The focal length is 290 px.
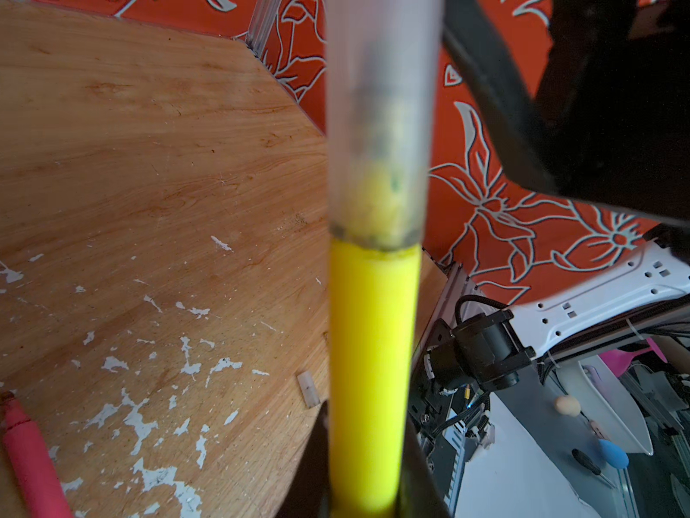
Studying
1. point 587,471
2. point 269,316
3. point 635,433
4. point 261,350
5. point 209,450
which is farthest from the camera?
point 635,433

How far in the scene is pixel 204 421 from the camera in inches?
10.69

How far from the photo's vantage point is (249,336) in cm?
33.4

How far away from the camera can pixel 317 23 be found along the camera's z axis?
0.652 m

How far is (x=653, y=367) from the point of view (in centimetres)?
93.2

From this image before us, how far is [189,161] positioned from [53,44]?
0.703 feet

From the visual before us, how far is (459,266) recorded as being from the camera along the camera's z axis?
0.694m

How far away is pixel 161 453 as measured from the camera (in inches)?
9.64

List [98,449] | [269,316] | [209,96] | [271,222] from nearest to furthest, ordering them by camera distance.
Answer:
[98,449], [269,316], [271,222], [209,96]

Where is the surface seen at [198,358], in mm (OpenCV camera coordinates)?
(-144, 91, 296)

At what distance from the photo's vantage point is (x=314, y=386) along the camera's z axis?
13.31 inches

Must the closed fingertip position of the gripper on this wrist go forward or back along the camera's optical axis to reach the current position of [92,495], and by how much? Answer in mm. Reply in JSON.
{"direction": "forward", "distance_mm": 120}

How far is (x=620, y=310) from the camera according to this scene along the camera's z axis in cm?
32.3

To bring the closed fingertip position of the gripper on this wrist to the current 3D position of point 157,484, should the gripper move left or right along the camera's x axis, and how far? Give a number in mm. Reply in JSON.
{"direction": "left", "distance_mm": 147}

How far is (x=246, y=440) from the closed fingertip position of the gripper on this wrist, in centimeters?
23.7

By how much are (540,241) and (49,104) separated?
80.5 centimetres

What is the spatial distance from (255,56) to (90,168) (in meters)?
0.564

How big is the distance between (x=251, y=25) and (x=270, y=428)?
0.812m

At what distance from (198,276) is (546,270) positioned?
661 millimetres

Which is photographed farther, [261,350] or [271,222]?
[271,222]

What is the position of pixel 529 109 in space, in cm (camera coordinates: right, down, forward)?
(5.2, -3.9, 7.8)

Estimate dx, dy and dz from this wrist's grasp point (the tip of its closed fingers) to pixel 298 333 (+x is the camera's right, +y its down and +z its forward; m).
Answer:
(-0.060, 0.039, 0.274)

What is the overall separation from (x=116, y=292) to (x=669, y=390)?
1.453 m

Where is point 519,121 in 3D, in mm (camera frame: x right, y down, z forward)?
(49, -36, 78)

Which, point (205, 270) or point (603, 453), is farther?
point (603, 453)

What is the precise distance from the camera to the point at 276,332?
35.4 cm

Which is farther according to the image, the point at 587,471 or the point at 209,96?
the point at 587,471
